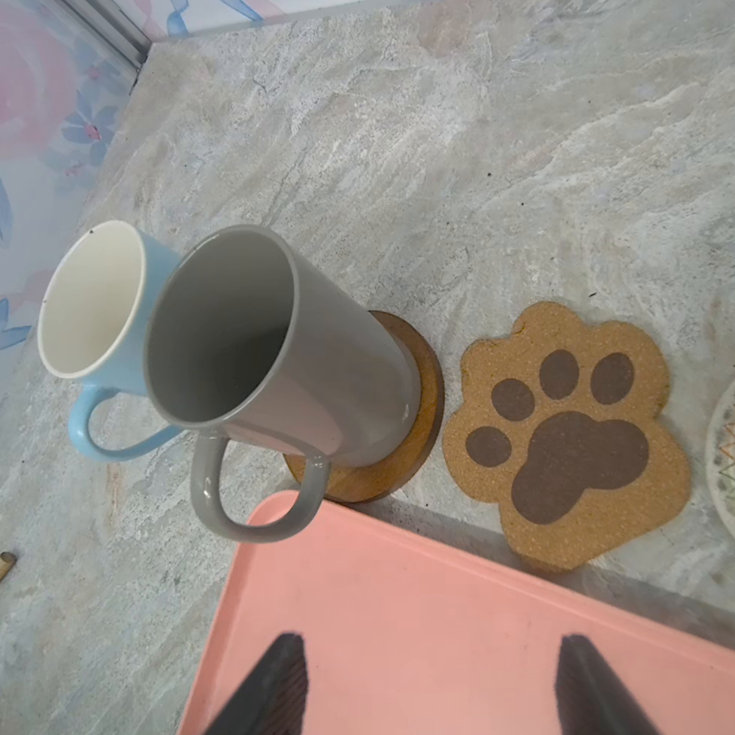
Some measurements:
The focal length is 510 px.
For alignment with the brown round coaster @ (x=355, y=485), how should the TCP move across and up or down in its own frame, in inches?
1.5 left, 3.7 down

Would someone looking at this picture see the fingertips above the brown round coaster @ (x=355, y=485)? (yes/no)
no

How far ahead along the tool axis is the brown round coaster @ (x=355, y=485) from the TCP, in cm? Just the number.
16.7

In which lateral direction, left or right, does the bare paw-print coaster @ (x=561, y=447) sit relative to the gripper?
right

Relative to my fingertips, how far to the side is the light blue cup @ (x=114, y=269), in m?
0.182 left

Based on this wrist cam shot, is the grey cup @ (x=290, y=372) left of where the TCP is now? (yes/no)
yes

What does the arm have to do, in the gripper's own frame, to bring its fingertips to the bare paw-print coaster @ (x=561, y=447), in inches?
2.6 right, 2.2 down, 5.7 forward

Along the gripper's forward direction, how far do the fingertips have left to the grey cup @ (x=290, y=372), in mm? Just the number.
105

